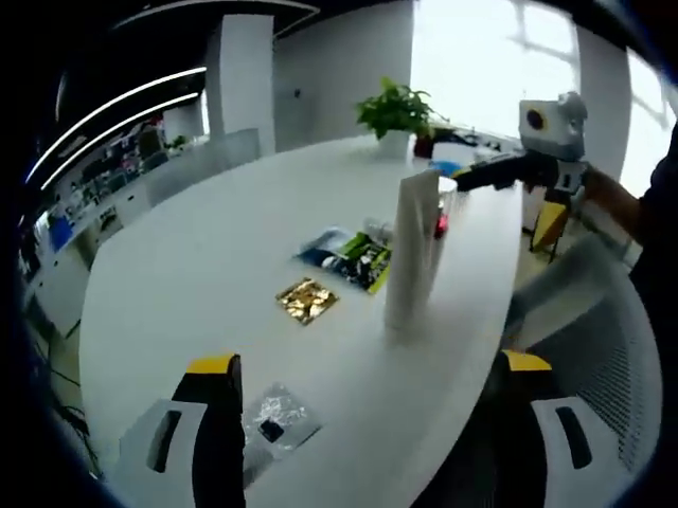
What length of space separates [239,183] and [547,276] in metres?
0.884

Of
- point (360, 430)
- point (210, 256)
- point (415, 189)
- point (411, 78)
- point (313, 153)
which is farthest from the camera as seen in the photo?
point (411, 78)

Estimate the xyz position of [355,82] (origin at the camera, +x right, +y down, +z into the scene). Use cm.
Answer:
(-7.3, -207.2, 200.1)

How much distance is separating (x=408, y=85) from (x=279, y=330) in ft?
8.268

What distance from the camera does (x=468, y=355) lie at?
0.225 m

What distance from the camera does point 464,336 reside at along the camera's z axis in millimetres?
246

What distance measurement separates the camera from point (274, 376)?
20.7 cm

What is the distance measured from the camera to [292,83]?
2.312 meters

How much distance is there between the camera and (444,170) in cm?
60.3

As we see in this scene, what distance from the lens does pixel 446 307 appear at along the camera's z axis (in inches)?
11.10

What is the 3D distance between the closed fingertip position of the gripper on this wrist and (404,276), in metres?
0.072

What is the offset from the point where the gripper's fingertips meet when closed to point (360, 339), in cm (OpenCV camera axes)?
(0.1, 4.0, 12.4)

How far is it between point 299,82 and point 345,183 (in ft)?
9.445

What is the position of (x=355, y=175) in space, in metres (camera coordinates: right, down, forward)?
(-0.020, -0.276, 0.691)

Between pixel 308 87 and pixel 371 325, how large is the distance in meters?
3.190

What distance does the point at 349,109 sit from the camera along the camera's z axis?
225.9cm

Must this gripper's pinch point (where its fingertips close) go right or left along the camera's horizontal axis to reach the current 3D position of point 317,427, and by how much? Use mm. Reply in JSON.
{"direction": "left", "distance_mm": 39}

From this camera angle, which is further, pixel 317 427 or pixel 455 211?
pixel 455 211

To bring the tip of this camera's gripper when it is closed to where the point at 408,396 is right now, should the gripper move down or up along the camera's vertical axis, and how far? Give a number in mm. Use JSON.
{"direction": "down", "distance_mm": 86}

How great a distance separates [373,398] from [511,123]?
237.5cm

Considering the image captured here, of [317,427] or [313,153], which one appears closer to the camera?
[317,427]

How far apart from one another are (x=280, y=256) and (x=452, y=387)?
1.055 ft

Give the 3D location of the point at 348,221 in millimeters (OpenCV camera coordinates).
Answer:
(-28, -79, 454)

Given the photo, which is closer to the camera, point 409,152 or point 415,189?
point 415,189

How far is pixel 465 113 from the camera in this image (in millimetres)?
1683

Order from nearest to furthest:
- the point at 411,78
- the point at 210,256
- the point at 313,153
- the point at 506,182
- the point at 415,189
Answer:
1. the point at 415,189
2. the point at 506,182
3. the point at 210,256
4. the point at 313,153
5. the point at 411,78

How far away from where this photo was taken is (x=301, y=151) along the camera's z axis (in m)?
1.040
